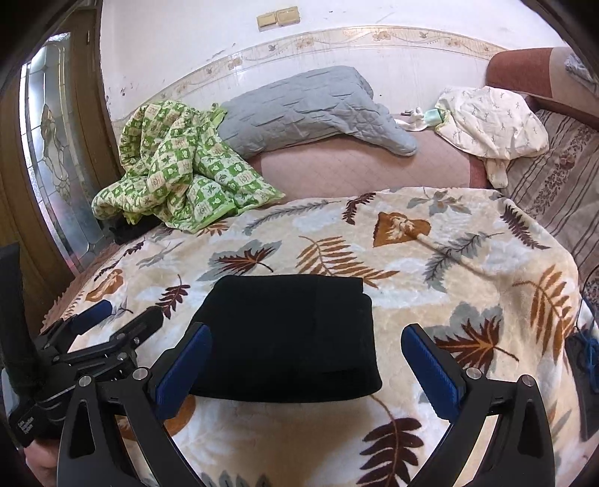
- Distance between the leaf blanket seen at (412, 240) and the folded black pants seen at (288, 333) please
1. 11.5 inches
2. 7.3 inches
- 1. 11.5 inches
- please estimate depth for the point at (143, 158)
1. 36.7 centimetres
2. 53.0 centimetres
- 2. 53.0 centimetres
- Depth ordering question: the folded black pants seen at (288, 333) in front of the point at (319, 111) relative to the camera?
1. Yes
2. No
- 1. Yes
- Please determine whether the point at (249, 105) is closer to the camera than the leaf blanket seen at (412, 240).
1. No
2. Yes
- 1. No
